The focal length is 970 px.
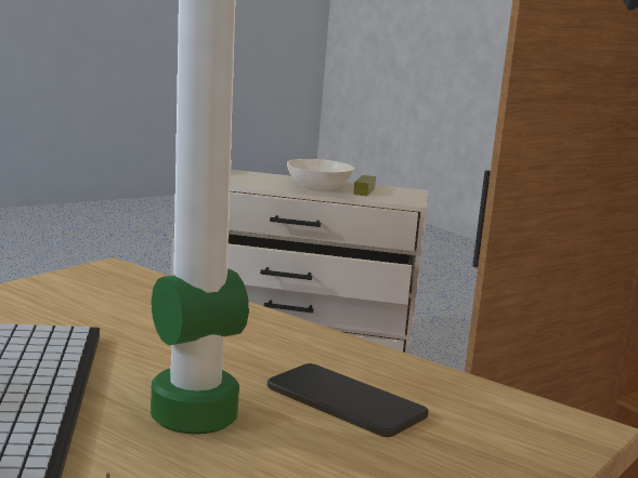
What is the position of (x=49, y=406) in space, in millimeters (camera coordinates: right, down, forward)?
(-230, 143, 825)

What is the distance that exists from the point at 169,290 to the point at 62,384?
147mm

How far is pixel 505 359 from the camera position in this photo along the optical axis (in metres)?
1.67

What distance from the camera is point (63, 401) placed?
32.89 inches

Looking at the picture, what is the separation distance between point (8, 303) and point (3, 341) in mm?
163

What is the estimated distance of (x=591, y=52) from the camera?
63.19 inches

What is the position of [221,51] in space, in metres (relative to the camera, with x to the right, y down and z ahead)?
(-0.078, -0.151, 0.778)

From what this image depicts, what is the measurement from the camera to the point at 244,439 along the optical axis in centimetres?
83.3

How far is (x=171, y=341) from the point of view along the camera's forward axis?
819 millimetres

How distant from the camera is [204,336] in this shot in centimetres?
82.6

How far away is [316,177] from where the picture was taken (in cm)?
226.9

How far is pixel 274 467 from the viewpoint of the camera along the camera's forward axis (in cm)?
78.9

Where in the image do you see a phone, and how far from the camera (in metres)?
[349, 399], 0.911 metres
